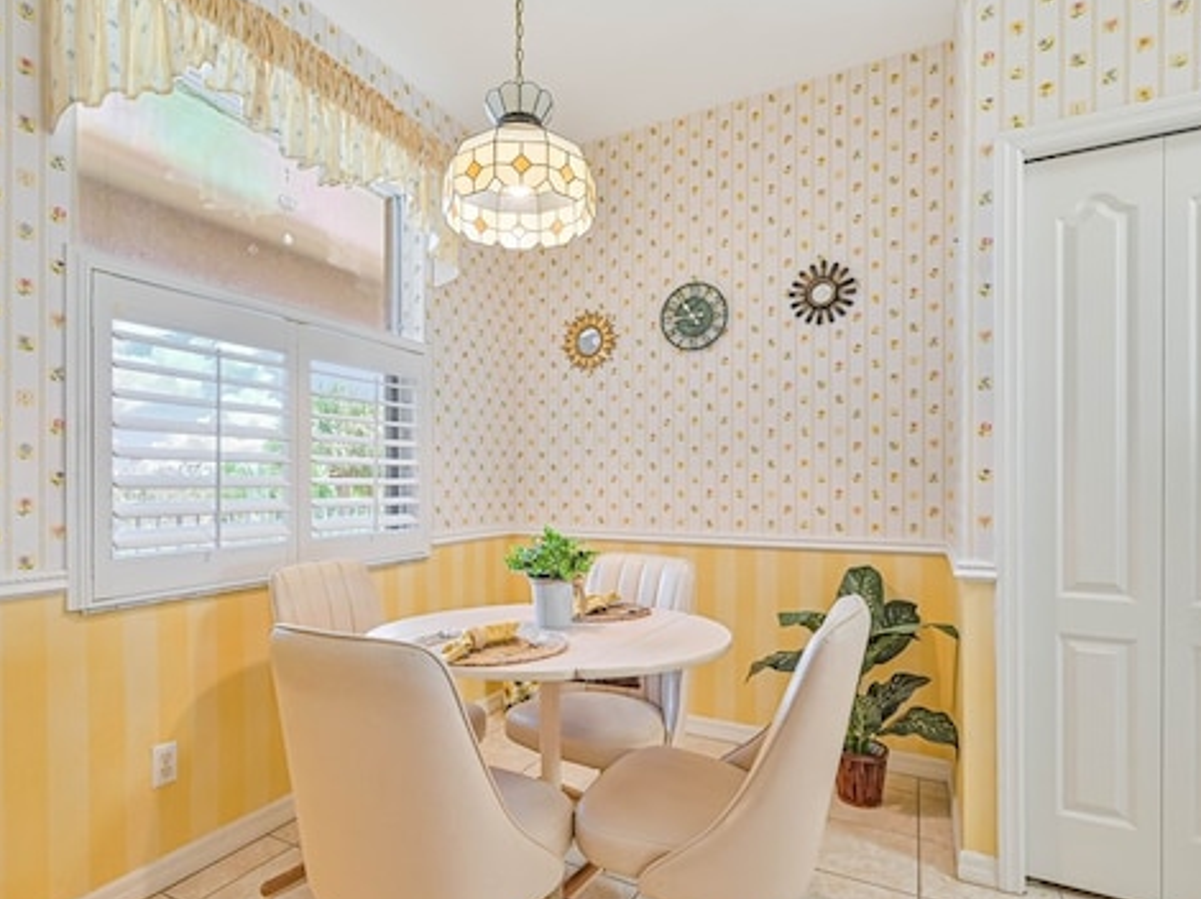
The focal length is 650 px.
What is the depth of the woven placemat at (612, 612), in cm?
199.5
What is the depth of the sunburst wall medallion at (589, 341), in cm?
344.3
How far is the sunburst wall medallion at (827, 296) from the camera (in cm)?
287.1
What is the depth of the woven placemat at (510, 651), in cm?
152.8
